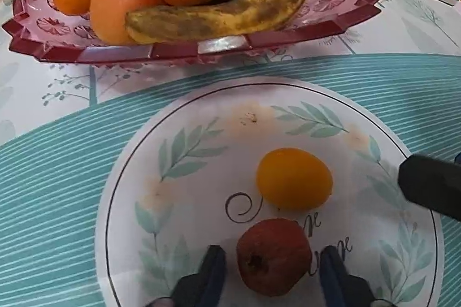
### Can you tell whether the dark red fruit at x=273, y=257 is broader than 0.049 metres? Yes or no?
No

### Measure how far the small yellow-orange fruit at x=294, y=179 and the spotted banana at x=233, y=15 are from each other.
0.10 metres

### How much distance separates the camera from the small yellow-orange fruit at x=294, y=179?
0.12 metres

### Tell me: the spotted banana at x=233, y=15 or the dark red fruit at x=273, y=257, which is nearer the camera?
The dark red fruit

